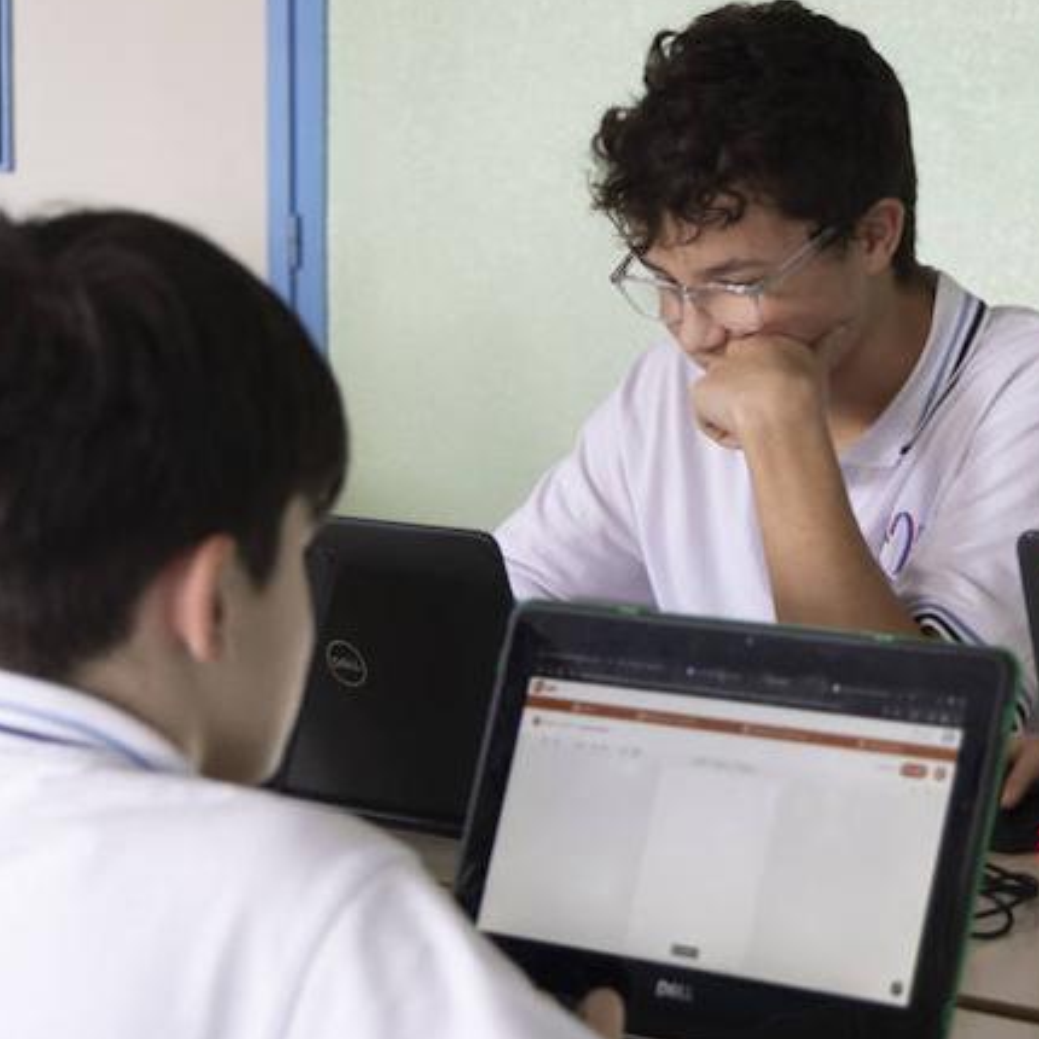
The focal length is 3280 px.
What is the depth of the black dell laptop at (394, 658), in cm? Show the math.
Edge pixels: (426, 524), (379, 823)
True size ≈ 22.0 cm
Size in pixels = √((426 - 379)² + (823 - 524)²) = 303 px
Distance = focal length · true size / size in pixels = 3280 · 22.0 / 303 = 238.2 cm
